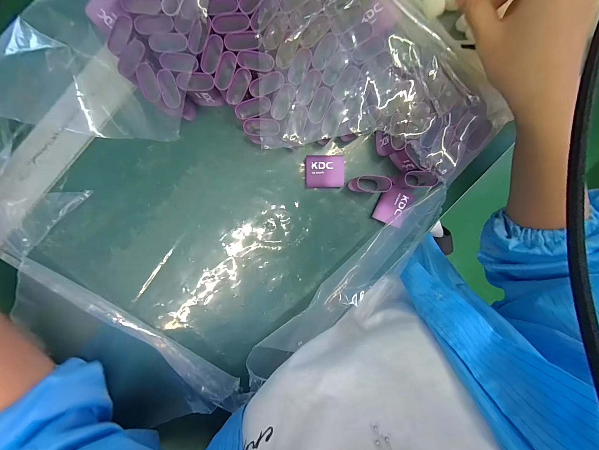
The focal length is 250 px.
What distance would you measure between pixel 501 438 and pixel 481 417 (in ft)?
0.040

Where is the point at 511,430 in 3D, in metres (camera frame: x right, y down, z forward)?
(0.118, 0.114, 0.142)

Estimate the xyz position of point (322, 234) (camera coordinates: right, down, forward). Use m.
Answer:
(0.028, 0.012, 0.307)

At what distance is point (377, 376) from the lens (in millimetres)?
201

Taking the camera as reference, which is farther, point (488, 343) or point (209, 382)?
point (209, 382)

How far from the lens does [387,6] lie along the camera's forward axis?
9.99 inches

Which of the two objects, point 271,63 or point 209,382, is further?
point 209,382

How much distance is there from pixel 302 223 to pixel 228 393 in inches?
8.55

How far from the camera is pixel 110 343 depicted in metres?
0.295

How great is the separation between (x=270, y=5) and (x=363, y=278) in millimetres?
287

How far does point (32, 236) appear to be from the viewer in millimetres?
256

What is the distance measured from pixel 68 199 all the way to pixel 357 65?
0.329 metres

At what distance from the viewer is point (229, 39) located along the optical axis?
23.4cm

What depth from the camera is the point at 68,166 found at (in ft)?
0.921

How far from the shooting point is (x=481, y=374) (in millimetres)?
173

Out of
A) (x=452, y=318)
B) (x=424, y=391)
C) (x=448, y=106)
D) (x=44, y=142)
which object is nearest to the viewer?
(x=424, y=391)

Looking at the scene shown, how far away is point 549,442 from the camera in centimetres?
13.1

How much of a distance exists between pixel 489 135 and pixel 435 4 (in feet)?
0.479

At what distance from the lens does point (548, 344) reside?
0.628 feet

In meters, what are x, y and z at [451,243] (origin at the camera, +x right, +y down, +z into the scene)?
(0.485, 0.058, 0.809)

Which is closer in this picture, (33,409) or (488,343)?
(488,343)

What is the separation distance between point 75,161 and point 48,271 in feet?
0.399

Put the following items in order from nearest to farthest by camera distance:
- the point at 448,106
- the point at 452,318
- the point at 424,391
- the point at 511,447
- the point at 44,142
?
the point at 511,447 → the point at 424,391 → the point at 452,318 → the point at 448,106 → the point at 44,142
